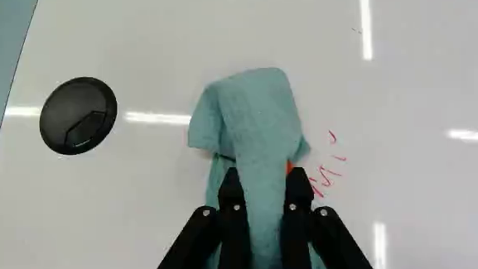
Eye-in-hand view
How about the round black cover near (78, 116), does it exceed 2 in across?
Yes.
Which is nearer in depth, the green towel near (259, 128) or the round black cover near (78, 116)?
The green towel.
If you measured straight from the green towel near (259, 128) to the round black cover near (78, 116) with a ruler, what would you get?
18.5 cm.
